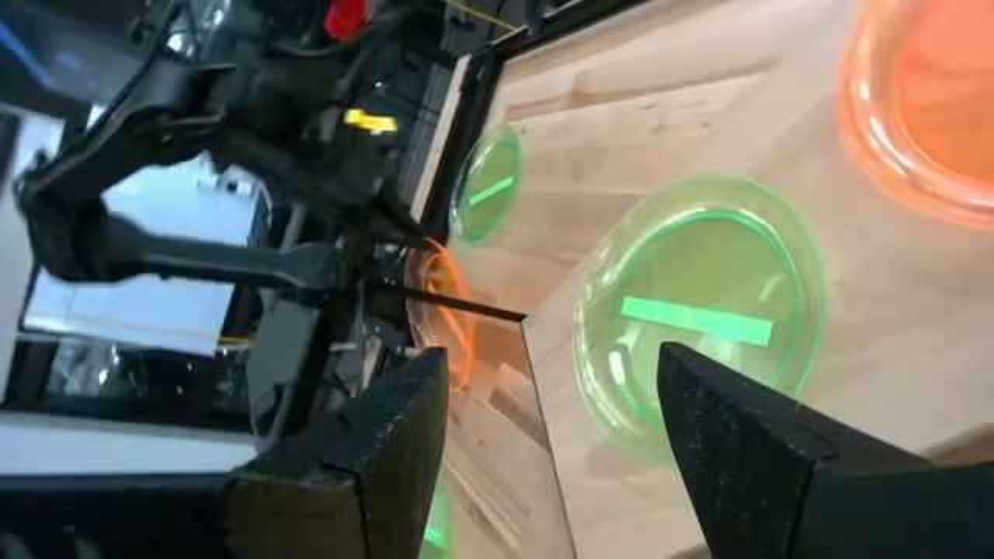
Input: Is a leftward sweep from the image centre the one that risks meeting the green plate at pixel (705, 280)? Format: JSON
Output: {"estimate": "no"}
Input: Which direction of camera yaw, left or right, would bring the orange plate at pixel (917, 76) closer to the middle of the image? Format: JSON
Output: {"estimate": "right"}
